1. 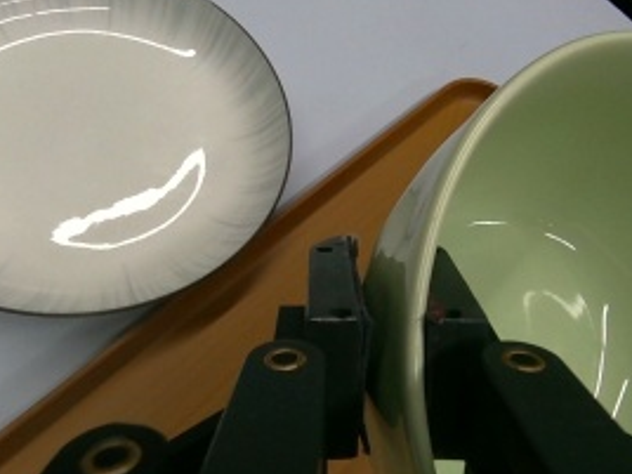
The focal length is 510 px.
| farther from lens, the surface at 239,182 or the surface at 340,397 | surface at 239,182 |
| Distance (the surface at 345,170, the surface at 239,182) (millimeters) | 56 |
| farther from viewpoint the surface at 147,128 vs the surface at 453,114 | surface at 453,114 |
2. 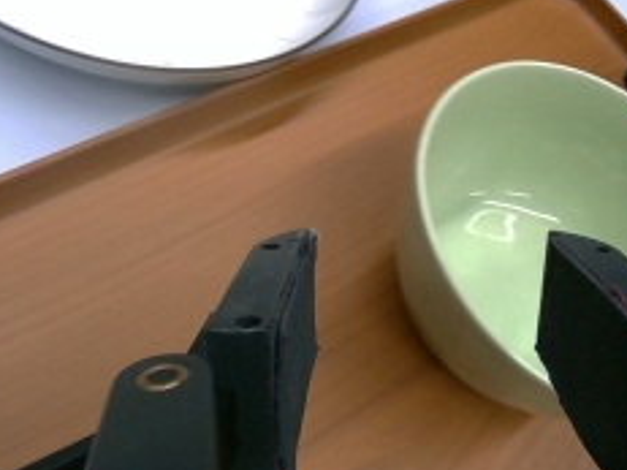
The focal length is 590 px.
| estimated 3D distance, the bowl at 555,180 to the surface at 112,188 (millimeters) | 166 |
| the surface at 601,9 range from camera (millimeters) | 321 |
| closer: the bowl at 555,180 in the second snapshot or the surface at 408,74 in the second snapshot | bowl at 555,180 in the second snapshot |
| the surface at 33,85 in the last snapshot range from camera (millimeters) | 220 |
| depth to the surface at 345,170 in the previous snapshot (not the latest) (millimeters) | 266 |
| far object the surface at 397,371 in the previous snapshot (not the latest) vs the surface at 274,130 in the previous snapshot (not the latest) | surface at 274,130 in the previous snapshot (not the latest) |
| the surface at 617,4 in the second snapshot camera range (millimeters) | 349 |
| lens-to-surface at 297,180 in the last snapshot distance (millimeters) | 228 |
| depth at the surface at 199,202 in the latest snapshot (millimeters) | 214 |
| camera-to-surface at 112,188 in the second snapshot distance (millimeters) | 207 |
